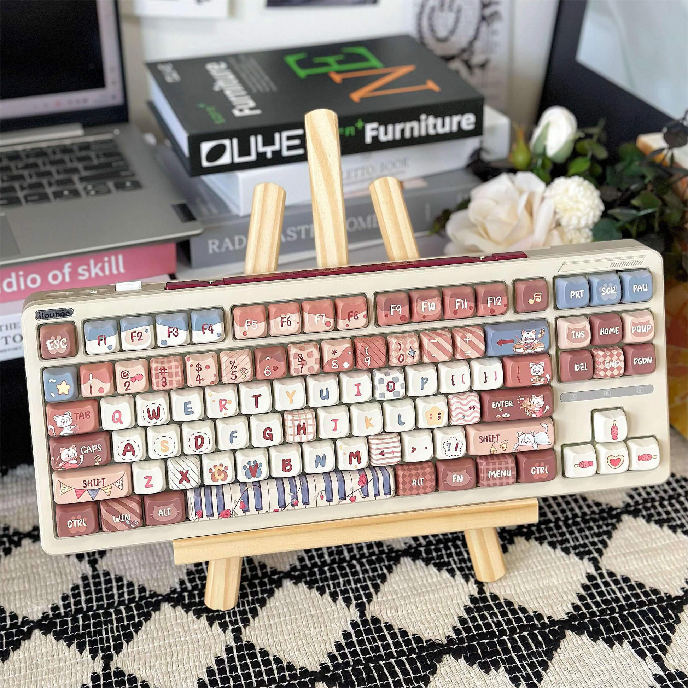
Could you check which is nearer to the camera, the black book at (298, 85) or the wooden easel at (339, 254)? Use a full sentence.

Between the wooden easel at (339, 254) and the black book at (298, 85), the nearer to the camera turns out to be the wooden easel.

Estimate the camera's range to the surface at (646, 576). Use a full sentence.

The distance between the lens and the surface at (646, 576) is 76.9 cm.

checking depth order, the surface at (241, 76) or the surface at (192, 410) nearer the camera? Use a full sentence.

Of the surface at (241, 76) and the surface at (192, 410), the one in front from the camera's view is the surface at (192, 410).

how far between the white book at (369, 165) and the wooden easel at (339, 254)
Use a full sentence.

The white book at (369, 165) and the wooden easel at (339, 254) are 17.7 cm apart.

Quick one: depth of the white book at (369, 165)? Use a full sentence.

Measured from the camera, the white book at (369, 165) is 88.9 cm away.

